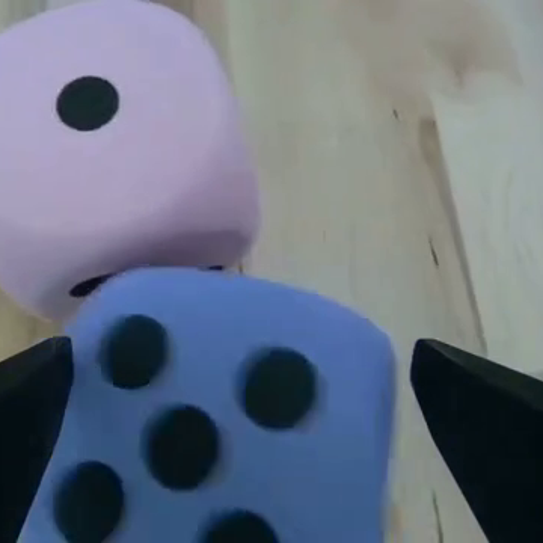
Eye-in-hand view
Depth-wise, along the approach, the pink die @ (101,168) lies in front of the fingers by 1.2 in.
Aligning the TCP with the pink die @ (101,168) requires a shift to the left.
